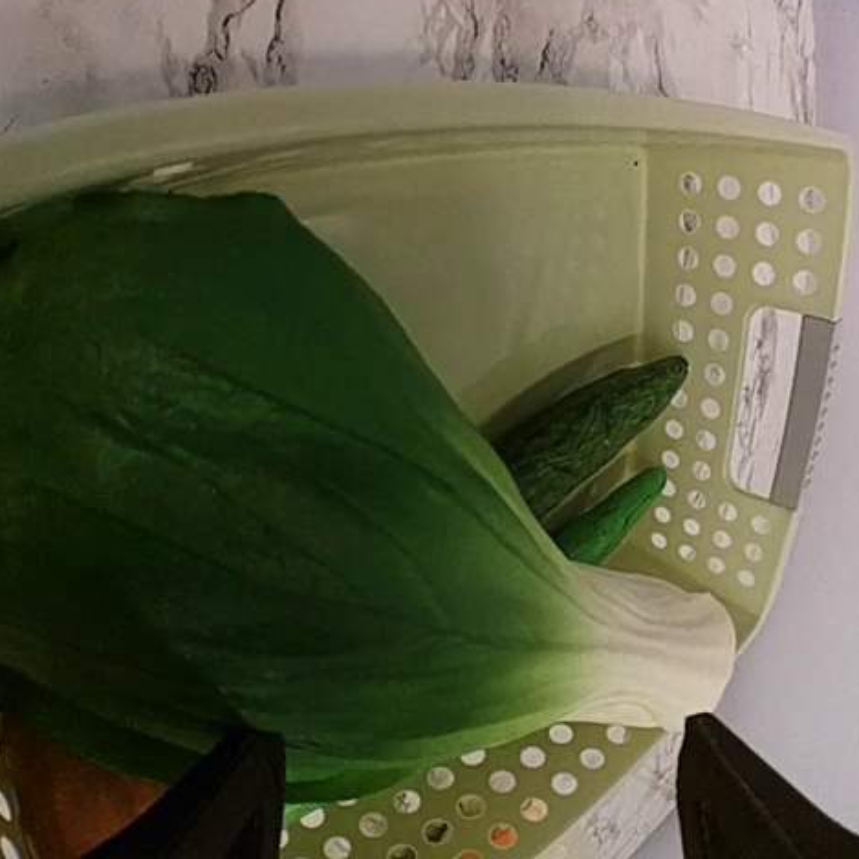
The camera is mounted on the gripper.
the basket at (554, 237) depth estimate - 0.20 meters
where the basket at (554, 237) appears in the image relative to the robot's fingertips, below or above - above
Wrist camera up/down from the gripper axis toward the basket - up
